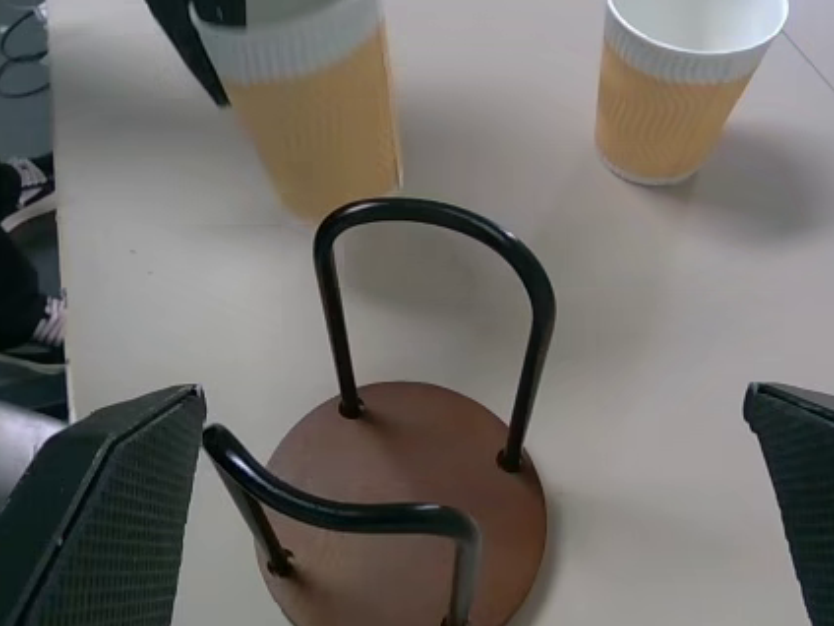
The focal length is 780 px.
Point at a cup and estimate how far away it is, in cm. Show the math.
Location: (697, 12)
Edges: (603, 59), (754, 70)
Apparent span = √((754 - 603)² + (70 - 59)²) = 151 px
Actual span ≈ 6.0 cm
Distance = focal length × actual span / apparent span = 780 × 6.0 / 151 = 31.0 cm
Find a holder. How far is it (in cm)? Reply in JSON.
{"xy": [400, 575], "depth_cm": 26.4}
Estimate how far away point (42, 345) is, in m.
1.121
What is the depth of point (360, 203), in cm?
20.4
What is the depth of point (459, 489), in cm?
27.8
